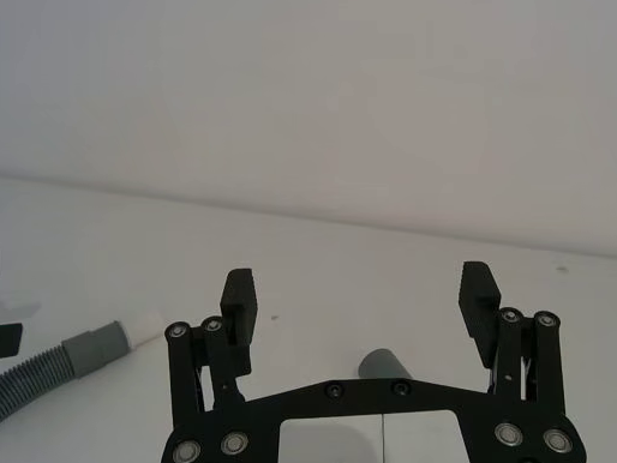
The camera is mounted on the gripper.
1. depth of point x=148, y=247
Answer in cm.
45.8 cm
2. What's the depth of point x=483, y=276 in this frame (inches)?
6.2 in
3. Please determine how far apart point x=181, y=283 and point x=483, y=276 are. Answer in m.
0.306 m
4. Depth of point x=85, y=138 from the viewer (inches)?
21.1 in
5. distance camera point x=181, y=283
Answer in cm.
41.3 cm
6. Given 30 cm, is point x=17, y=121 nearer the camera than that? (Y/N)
N
